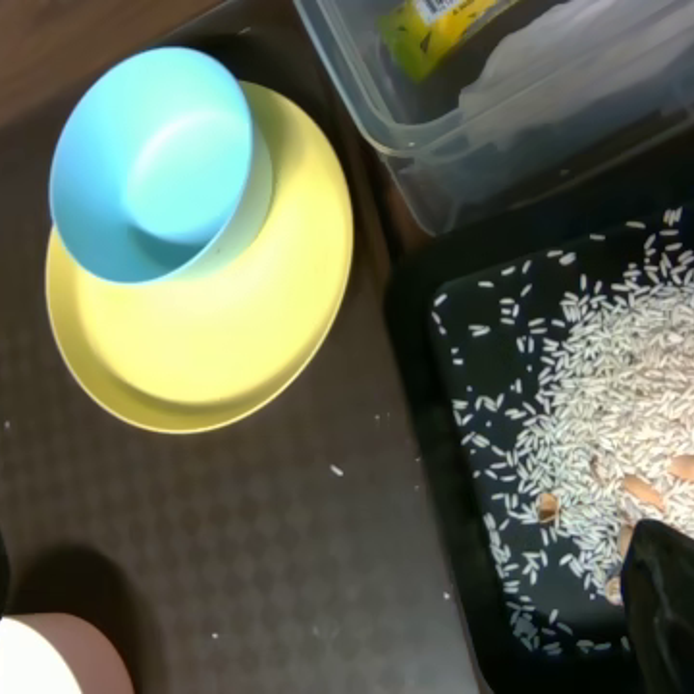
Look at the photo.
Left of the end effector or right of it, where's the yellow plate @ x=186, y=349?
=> I'd say left.
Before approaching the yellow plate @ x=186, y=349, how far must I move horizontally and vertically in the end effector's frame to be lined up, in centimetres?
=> It's 6.6 cm left and 7.0 cm down in the gripper's frame.
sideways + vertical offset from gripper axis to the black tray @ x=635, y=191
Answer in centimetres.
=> In the tool frame, pointing the fingers straight at the black tray @ x=635, y=191 calls for a shift of 13.4 cm right and 2.2 cm up.
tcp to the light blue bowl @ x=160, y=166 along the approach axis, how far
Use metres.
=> 0.287 m along the approach axis.
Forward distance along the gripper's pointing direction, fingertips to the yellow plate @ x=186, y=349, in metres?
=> Estimated 0.229 m.
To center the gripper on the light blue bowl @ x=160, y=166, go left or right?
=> Left, judging by the image.
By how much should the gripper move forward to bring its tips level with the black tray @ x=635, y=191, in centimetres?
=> The black tray @ x=635, y=191 is 18.8 cm ahead.
